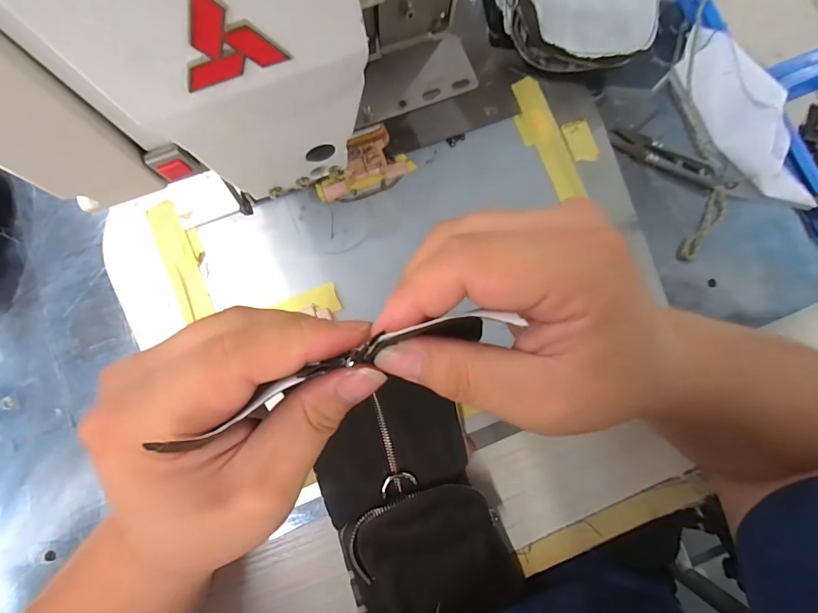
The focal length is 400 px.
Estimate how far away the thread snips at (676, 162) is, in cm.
36.1
